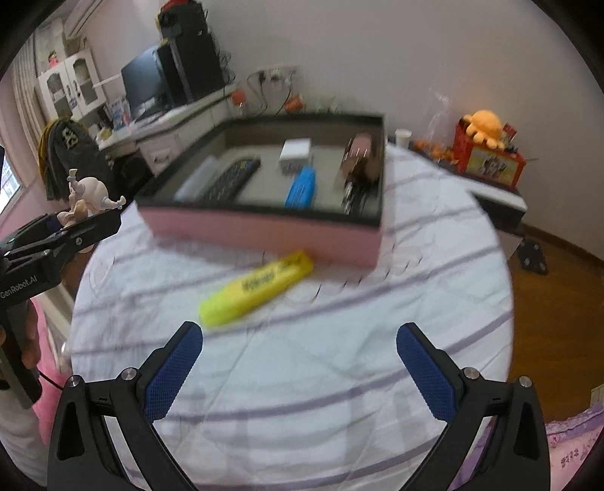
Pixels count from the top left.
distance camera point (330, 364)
It's roughly 14.8 cm from the lens.

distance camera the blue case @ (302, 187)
It's roughly 24.4 cm from the lens.

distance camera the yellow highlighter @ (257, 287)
It's roughly 18.1 cm from the lens.

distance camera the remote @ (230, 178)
It's roughly 28.2 cm from the lens.

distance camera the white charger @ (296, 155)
It's roughly 27.8 cm from the lens.

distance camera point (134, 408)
It's roughly 4.7 cm from the lens.

